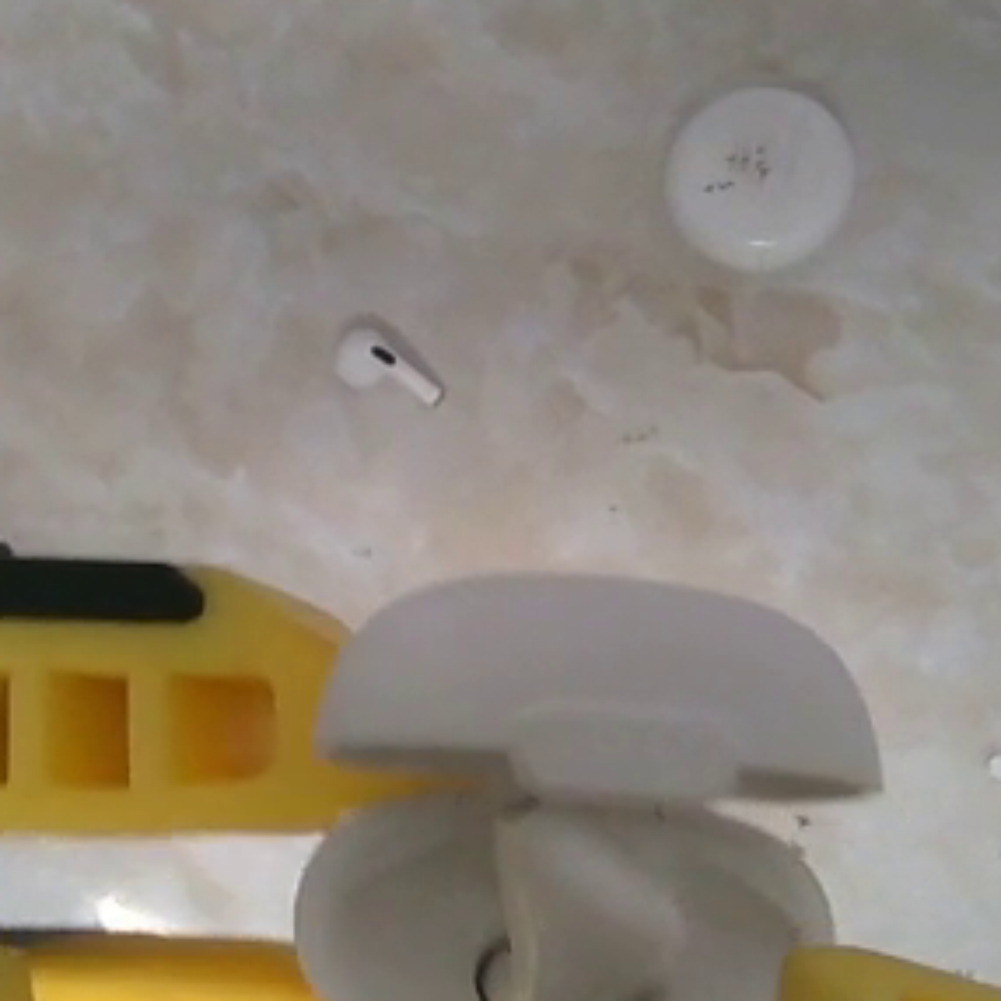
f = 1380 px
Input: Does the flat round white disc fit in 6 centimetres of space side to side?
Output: yes
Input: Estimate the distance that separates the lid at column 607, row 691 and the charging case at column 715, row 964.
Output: 2.7 centimetres
